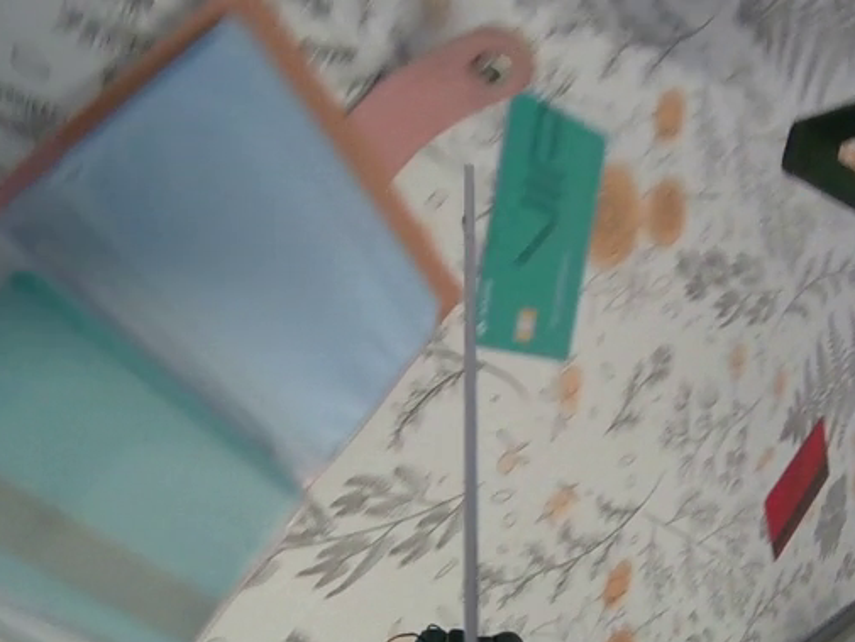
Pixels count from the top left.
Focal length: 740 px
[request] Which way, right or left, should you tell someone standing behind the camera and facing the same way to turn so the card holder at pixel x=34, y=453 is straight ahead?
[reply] left
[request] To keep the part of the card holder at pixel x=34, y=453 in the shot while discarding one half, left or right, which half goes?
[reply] right
